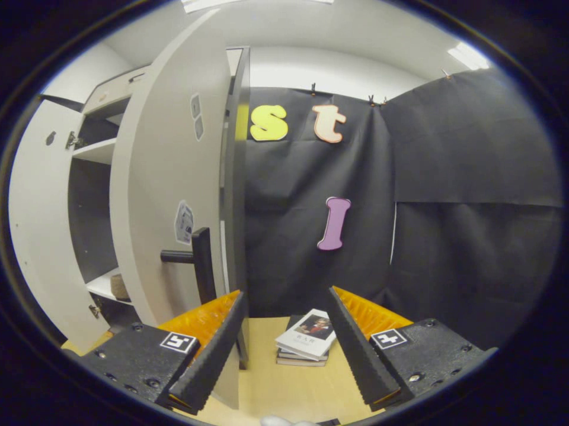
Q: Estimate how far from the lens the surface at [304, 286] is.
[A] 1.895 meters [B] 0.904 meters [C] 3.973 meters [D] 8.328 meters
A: [B] 0.904 meters
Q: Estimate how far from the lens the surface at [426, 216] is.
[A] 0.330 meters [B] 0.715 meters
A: [B] 0.715 meters
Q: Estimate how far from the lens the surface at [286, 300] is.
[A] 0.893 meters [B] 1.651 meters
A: [A] 0.893 meters
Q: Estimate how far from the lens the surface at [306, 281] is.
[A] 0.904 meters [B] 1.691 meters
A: [A] 0.904 meters
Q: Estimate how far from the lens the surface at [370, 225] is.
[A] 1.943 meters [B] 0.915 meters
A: [B] 0.915 meters
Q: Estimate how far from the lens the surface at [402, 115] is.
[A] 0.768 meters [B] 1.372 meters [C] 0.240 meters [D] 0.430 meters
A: [A] 0.768 meters
